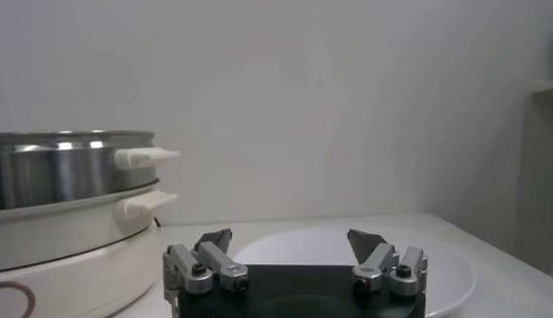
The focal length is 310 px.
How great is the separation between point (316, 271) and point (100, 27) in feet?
2.699

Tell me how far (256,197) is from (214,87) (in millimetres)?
281

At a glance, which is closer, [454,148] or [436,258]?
[436,258]

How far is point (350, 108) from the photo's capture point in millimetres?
731

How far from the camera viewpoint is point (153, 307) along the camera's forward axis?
0.382 meters

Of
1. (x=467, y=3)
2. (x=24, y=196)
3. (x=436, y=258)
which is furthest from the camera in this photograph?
(x=467, y=3)

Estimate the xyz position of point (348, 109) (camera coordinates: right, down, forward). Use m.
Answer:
(0.168, -0.114, 0.731)

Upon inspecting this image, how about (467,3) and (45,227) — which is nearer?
(45,227)

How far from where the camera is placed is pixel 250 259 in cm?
45.8

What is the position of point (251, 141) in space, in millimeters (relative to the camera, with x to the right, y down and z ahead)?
(-60, -42, 749)

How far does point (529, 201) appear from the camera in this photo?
73.9 cm

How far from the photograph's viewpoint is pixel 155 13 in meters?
0.737

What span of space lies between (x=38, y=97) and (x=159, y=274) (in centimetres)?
62.3

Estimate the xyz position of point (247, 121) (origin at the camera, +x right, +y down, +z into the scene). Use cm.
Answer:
(-6.8, -8.9, 74.6)

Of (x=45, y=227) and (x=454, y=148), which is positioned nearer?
(x=45, y=227)

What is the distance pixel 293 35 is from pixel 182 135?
1.150ft

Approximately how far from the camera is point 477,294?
14.21 inches

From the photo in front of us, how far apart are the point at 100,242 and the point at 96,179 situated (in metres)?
0.072

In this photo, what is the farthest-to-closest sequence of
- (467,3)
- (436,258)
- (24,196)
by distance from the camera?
(467,3) > (436,258) > (24,196)

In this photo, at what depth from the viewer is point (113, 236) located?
36.0 cm

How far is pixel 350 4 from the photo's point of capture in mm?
705

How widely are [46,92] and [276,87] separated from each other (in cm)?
57.1

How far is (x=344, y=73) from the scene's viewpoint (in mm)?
723
